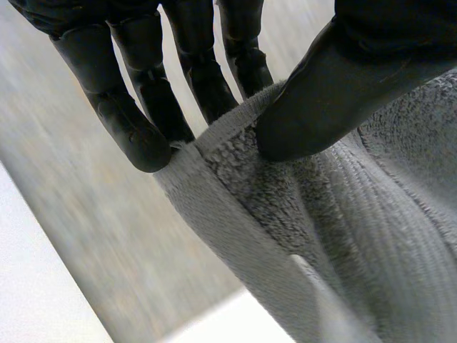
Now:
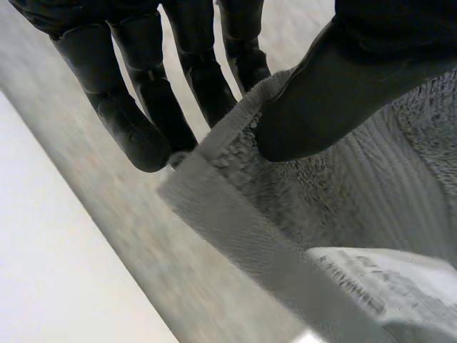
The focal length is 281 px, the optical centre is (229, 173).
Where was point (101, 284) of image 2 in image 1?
[9, 246]
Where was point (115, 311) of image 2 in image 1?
[21, 276]
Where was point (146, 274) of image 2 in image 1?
[66, 239]
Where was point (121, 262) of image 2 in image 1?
[40, 224]
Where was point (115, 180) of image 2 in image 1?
[43, 135]
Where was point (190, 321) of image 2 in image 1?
[108, 290]
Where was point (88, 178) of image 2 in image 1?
[11, 127]
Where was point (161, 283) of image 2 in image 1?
[83, 250]
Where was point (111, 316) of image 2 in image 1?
[14, 281]
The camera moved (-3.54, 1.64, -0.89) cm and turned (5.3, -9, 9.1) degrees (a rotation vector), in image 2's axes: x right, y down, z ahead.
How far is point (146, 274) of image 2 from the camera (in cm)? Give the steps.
In image 1: (66, 239)
Lens distortion: small
With the camera's turn undone = (66, 239) rotated by (-5.3, 9, -9.1) degrees = (130, 282)
Disparity in x = 130 − 146 = -16 px
Pixels from centre = 130 − 229 = -99 px
Depth = (focal length × move right − pixels from centre × move ahead) / disparity = (281 × (-3.54) − (-99) × (-0.89)) / (-16) = (-994.74 − 88.11) / (-16) = -1082.85 / (-16) = 67.7 cm
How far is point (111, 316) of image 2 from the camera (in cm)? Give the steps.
In image 1: (14, 281)
Lens distortion: small
With the camera's turn undone = (14, 281) rotated by (-5.3, 9, -9.1) degrees = (89, 328)
Disparity in x = 89 − 111 = -22 px
Pixels from centre = 89 − 229 = -140 px
Depth = (focal length × move right − pixels from centre × move ahead) / disparity = (281 × (-3.54) − (-140) × (-0.89)) / (-22) = (-994.74 − 124.6) / (-22) = -1119.34 / (-22) = 50.9 cm
